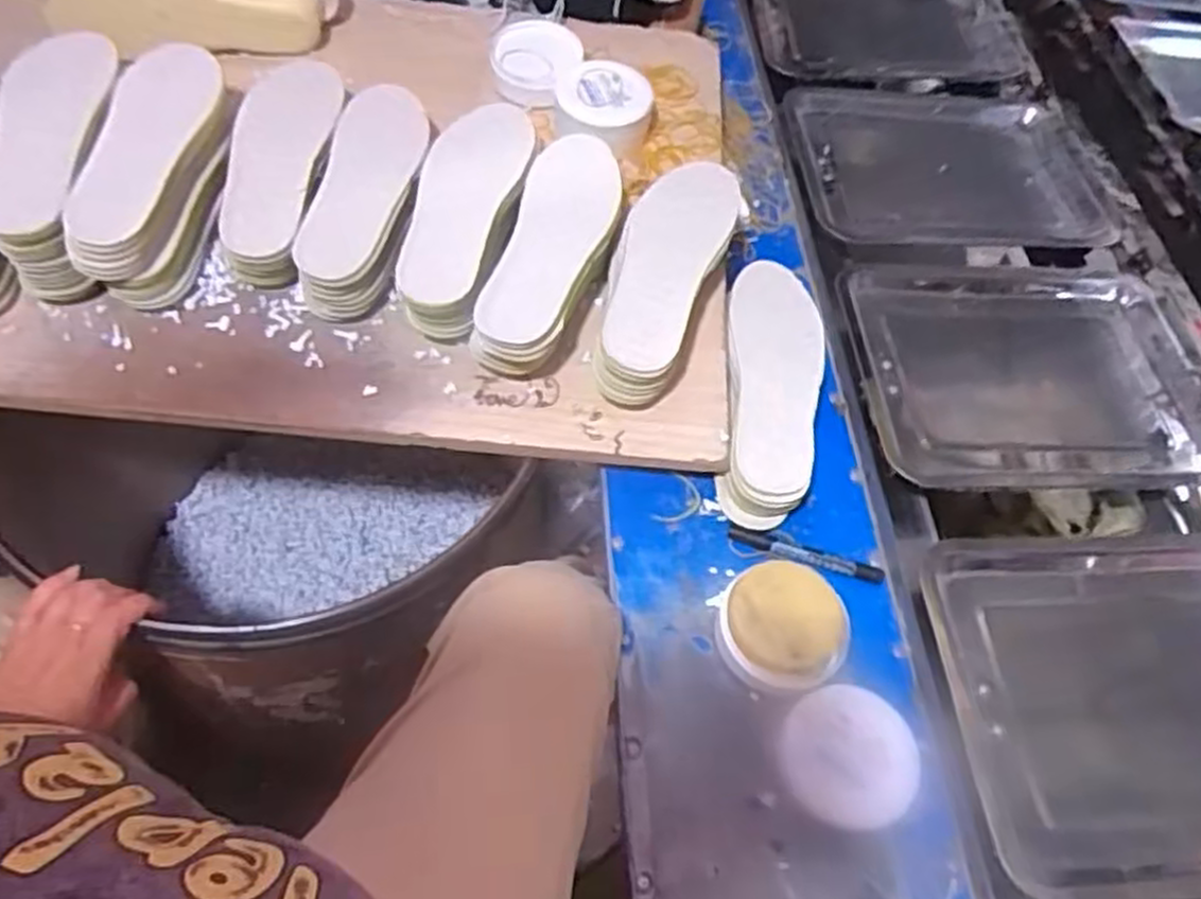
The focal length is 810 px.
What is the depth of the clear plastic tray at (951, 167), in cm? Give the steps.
Endpoints: (800, 169), (1096, 175)
True span ≈ 35.1 cm
Apparent span = √((1096 − 800)² + (175 − 169)²) = 296 px
Distance from the camera = focal length × true span / apparent span = 810 × 35.1 / 296 = 96.1 cm
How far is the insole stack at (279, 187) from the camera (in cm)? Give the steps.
Endpoints: (305, 59), (243, 283)
True span ≈ 22.0 cm
Apparent span = √((305 − 243)² + (283 − 59)²) = 232 px
Distance from the camera = focal length × true span / apparent span = 810 × 22.0 / 232 = 76.8 cm
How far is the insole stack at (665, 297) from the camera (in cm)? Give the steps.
Endpoints: (708, 160), (604, 397)
True span ≈ 23.5 cm
Apparent span = √((708 − 604)² + (397 − 160)²) = 259 px
Distance from the camera = focal length × true span / apparent span = 810 × 23.5 / 259 = 73.5 cm
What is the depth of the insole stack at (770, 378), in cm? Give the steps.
Endpoints: (780, 263), (761, 530)
True span ≈ 24.9 cm
Apparent span = √((780 − 761)² + (530 − 263)²) = 268 px
Distance from the camera = focal length × true span / apparent span = 810 × 24.9 / 268 = 75.3 cm
